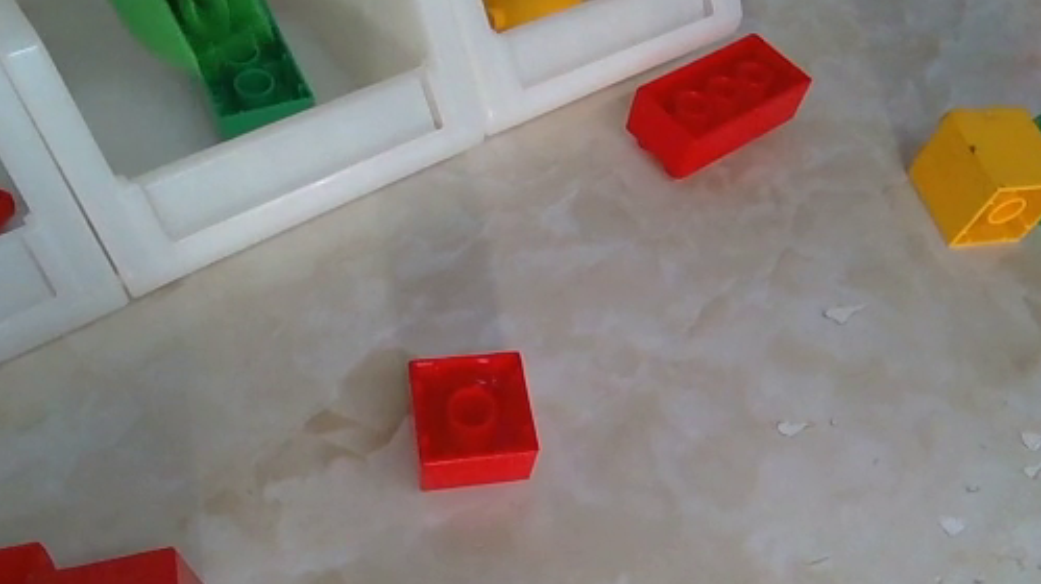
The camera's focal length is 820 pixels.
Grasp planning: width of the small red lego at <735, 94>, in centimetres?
Around 3.6 centimetres.
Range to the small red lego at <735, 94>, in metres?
Around 0.302 metres.
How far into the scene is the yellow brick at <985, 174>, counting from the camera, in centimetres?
Around 28.3 centimetres.
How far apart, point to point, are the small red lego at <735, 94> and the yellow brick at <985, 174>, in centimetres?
Around 9.1 centimetres.
